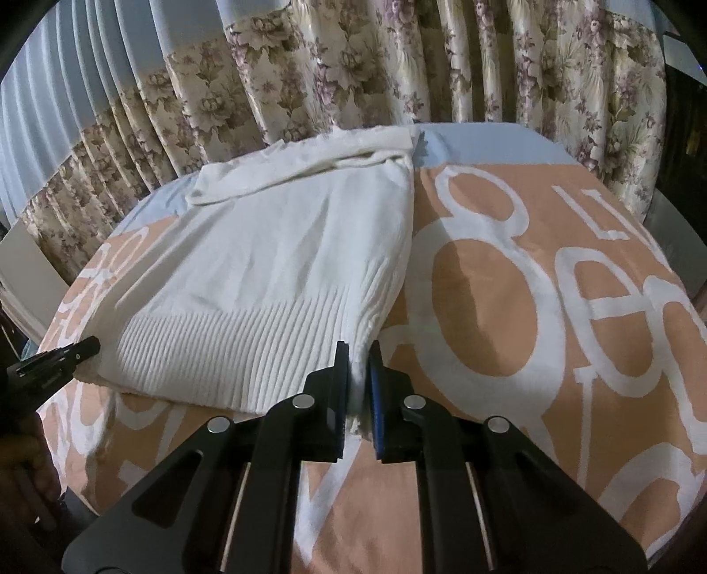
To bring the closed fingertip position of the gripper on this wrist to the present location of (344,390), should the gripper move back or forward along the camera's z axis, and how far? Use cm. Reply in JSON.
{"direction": "back", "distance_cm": 4.2}

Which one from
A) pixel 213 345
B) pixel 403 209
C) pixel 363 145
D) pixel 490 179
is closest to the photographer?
pixel 213 345

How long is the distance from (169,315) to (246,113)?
80.0cm

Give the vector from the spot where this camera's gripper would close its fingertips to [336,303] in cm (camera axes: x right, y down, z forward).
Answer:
(-1.4, -2.2, 6.8)

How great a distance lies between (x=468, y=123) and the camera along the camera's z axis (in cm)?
46.5

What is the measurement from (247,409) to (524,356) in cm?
18.1

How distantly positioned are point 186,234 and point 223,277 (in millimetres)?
152

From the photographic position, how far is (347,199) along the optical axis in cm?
30.0

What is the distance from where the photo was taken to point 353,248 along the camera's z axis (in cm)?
23.6

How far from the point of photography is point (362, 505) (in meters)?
0.109

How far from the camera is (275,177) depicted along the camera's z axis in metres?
0.391

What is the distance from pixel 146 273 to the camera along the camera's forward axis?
26.3 cm

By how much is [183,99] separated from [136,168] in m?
0.410

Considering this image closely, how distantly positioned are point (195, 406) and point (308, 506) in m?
0.111

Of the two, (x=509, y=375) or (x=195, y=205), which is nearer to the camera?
(x=509, y=375)

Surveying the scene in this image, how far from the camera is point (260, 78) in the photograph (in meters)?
0.586

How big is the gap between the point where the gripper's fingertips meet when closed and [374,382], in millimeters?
40

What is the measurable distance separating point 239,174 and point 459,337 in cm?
45.4

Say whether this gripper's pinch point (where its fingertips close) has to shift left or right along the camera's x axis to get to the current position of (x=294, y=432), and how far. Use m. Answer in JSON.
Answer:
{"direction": "left", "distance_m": 0.017}

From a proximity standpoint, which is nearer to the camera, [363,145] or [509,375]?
[509,375]

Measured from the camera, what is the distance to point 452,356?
6.32 inches

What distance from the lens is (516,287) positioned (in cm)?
18.3

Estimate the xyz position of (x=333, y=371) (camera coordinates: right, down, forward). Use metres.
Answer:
(-0.007, 0.033, 0.096)

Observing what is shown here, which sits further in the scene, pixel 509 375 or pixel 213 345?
pixel 213 345

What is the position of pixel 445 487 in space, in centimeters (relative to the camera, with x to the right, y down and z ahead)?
(2.0, 4.5, 4.5)

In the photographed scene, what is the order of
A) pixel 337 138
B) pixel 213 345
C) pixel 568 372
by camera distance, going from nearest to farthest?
1. pixel 568 372
2. pixel 213 345
3. pixel 337 138

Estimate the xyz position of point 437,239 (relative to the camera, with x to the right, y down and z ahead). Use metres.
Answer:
(0.077, -0.040, 0.240)
